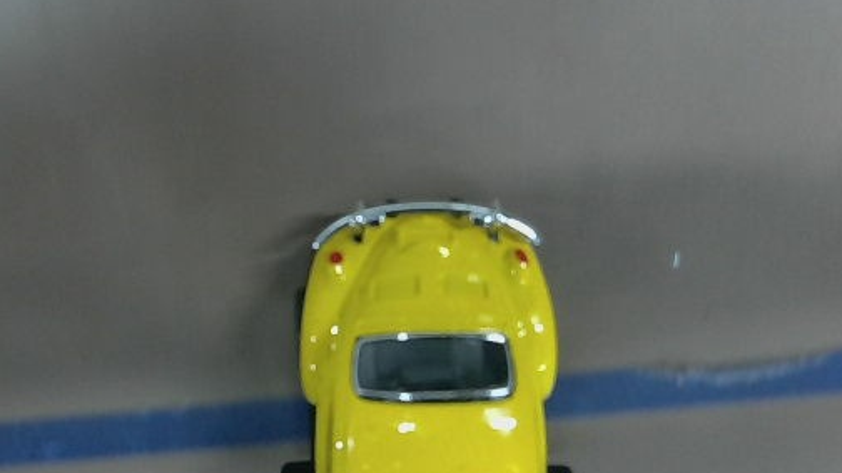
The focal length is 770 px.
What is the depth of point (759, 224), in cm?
16.6
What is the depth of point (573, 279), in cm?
16.8
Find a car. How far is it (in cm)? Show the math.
Location: (428, 323)
Edges: (314, 417), (543, 417)
Size in the image = 543 - 314 = 229 px
Real size ~ 4.2 cm
Distance = focal length * real size / size in the image = 770 * 4.2 / 229 = 14.1 cm
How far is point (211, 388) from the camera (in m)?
0.171
